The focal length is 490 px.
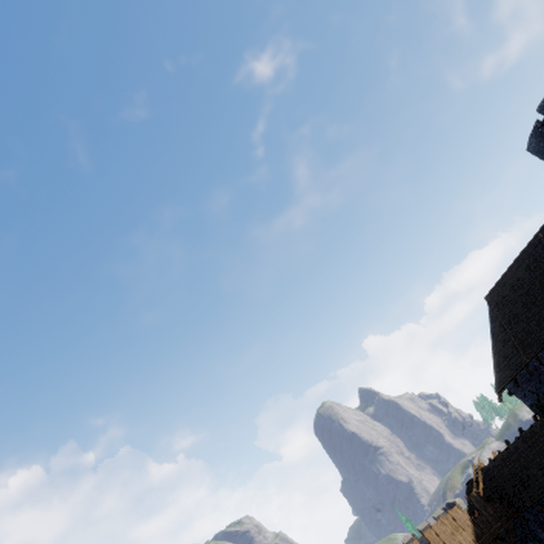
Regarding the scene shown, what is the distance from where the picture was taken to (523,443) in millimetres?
34137

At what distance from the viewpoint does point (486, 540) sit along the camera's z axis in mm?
30713

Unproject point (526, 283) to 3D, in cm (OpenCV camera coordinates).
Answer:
(1721, 84, 3589)

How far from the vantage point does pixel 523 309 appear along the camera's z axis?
3561 cm

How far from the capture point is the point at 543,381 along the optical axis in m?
34.3

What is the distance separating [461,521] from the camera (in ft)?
102

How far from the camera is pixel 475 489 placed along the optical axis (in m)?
33.4

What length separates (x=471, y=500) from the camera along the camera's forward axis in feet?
107

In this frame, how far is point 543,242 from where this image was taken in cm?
3527

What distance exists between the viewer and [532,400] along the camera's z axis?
115 ft
